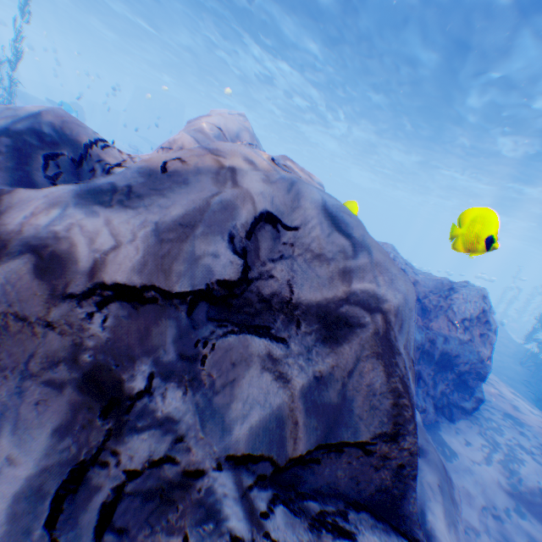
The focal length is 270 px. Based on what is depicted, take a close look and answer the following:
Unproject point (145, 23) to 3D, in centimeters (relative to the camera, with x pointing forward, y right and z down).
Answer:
(2369, -1099, -2165)

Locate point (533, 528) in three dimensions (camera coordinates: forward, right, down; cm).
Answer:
(488, 474, 465)

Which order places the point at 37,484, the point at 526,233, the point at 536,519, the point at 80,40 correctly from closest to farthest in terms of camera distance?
the point at 37,484
the point at 536,519
the point at 80,40
the point at 526,233

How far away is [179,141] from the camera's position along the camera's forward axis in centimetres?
520

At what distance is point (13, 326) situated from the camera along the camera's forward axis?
137 centimetres

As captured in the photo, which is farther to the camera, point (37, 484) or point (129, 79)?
point (129, 79)

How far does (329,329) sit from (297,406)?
1.65 ft

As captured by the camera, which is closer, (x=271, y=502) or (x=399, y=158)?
(x=271, y=502)

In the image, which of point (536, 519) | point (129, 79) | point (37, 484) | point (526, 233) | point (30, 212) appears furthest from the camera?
point (129, 79)

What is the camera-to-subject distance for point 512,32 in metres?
10.4

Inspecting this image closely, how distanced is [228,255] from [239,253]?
88mm

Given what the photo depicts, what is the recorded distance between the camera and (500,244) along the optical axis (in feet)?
206

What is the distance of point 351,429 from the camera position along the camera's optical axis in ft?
5.41

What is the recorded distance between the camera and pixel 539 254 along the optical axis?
5531 cm

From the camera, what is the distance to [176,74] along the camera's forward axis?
117 feet

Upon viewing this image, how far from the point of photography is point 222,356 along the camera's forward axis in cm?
162

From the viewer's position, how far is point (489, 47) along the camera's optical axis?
11.5m

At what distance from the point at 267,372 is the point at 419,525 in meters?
1.50

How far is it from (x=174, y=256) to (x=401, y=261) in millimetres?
8528

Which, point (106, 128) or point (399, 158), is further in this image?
point (106, 128)

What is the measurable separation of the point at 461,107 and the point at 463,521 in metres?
20.3

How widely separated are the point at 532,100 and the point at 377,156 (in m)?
21.6

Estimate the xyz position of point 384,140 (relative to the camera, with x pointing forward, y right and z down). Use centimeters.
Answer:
(2750, 1156, -1328)
